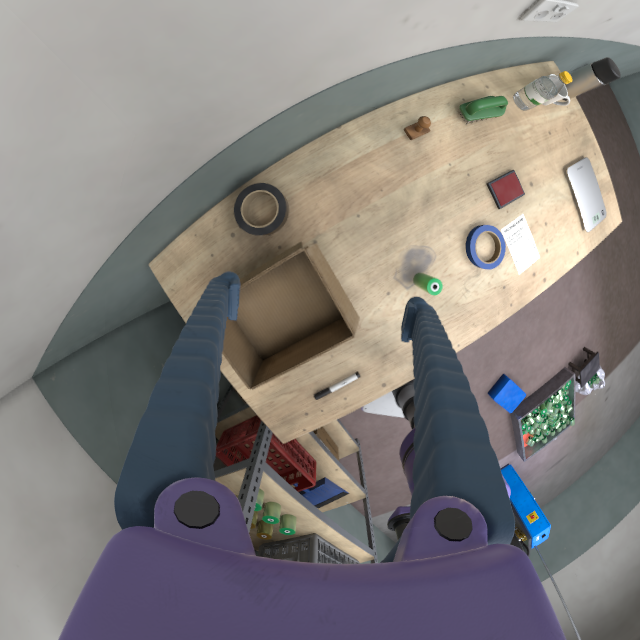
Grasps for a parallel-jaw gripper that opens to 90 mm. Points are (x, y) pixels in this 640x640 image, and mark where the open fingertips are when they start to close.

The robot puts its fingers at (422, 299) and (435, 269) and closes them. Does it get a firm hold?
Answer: Yes

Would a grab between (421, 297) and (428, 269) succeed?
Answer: Yes

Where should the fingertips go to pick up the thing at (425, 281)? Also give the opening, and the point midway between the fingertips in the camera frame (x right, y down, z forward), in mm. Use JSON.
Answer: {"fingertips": [[423, 296], [434, 272]], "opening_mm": 57, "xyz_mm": [238, -78, 562]}

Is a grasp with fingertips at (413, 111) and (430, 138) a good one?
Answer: Yes

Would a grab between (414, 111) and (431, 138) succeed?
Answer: Yes

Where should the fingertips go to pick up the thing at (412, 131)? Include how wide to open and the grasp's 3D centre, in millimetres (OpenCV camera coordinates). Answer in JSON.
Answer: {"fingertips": [[410, 113], [430, 137]], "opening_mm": 72, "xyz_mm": [224, -432, 473]}

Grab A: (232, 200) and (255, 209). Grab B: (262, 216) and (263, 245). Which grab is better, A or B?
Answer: B

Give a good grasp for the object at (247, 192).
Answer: [[228, 216], [258, 212]]

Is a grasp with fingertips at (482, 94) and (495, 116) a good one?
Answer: Yes

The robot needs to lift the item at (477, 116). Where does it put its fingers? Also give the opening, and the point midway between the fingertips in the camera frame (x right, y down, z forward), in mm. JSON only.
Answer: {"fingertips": [[471, 95], [483, 120]], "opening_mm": 71, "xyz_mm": [378, -509, 440]}

